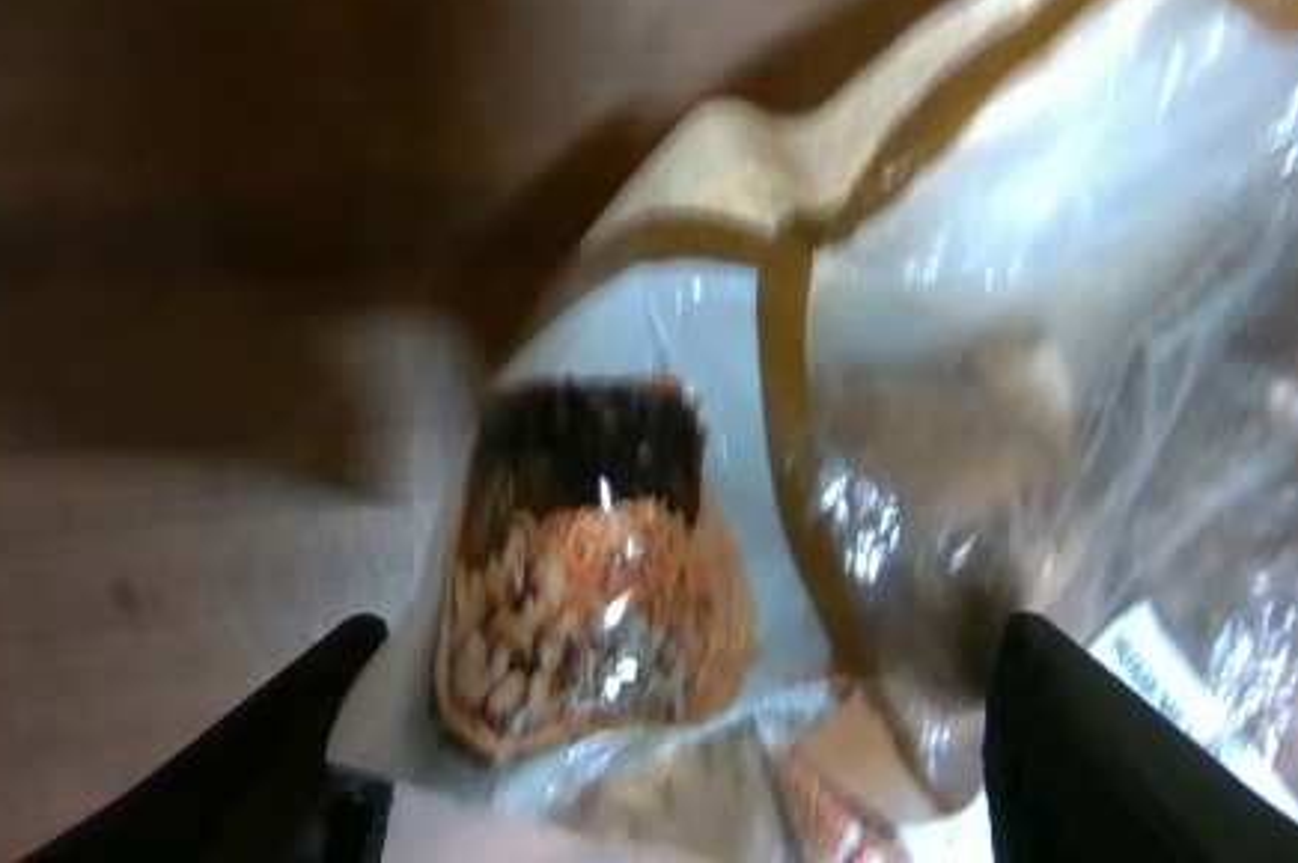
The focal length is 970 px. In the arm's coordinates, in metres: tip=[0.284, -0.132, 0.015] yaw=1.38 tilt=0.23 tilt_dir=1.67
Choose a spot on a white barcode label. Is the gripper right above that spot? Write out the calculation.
White barcode label: pixel (1135, 650)
Where the gripper would land: (671, 673)
Gap right in the image ≈ 0.075 m
Gap up in the image ≈ -0.028 m (measured parallel to the ground, though from here the point appears above the landing spot)
Image right, in the arm's axes = (cos(yaw), sin(yaw)) = (cos(1.38), sin(1.38)) = (0.190, 0.982)
Image up, in the arm's axes = (-sin(yaw), cos(yaw)) = (-0.982, 0.190)
Move = gap right × image right + gap up × image up = 0.075 × (0.190, 0.982) + (-0.028) × (-0.982, 0.190) = (0.042, 0.068) m
Goal = tip + move = (0.284, -0.132) + (0.042, 0.068) = (0.326, -0.064) m
Length of the move = √(0.042² + 0.068²) = 0.080 m
Lined up (within 0.02 m)? 0.080 ≥ 0.02, so no
